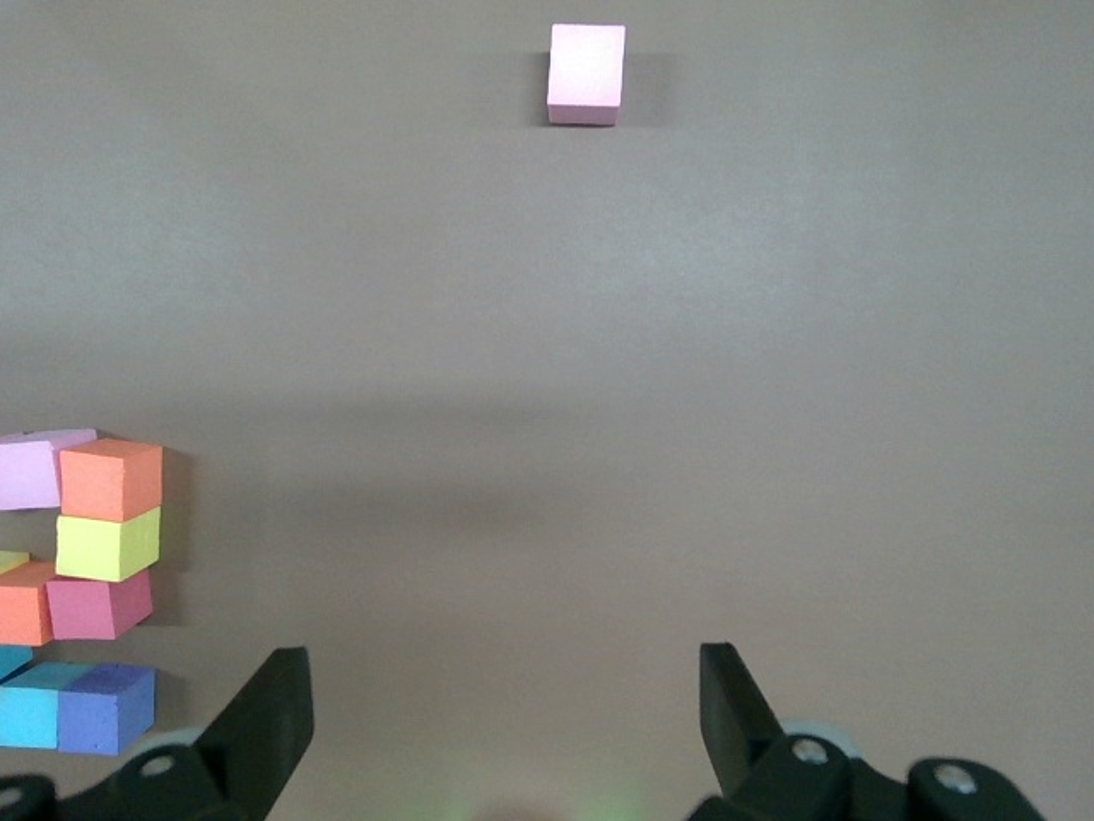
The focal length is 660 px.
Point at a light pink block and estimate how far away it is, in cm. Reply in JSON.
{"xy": [587, 52], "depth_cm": 52.4}
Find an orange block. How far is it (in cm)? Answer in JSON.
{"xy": [111, 478], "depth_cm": 60.0}
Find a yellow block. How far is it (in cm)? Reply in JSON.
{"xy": [108, 551], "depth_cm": 61.2}
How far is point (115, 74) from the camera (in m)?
0.607
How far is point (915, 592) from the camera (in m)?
0.644
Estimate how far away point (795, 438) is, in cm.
62.7
